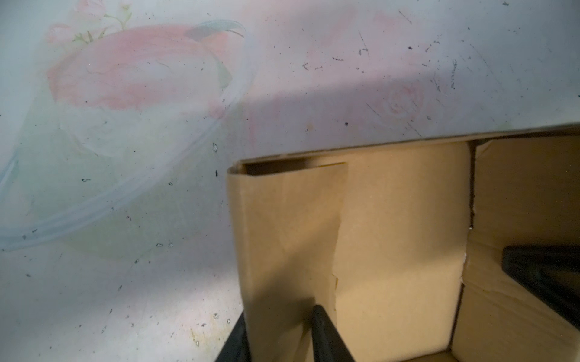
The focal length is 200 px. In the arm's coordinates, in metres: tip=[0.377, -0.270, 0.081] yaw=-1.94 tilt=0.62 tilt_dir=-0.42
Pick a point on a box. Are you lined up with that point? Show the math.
Box: pixel (375, 231)
Spot straight below the gripper: (280, 315)
Error right in the image: about 0.065 m
Error up in the image: about 0.035 m
Image right, in the arm's axes = (cos(yaw), sin(yaw)) = (cos(-1.94), sin(-1.94)) = (-0.361, -0.933)
Image up, in the arm's axes = (-sin(yaw), cos(yaw)) = (0.933, -0.361)
Move = error right * image right + error up * image up = 0.065 * (-0.361, -0.933) + 0.035 * (0.933, -0.361) = (0.009, -0.073) m
Goal = tip + move = (0.377, -0.270) + (0.009, -0.073) = (0.386, -0.343) m
Length of the move = sqrt(0.009^2 + (-0.073)^2) = 0.074 m
Lined up (within 0.02 m)? 0.074 >= 0.02, so no
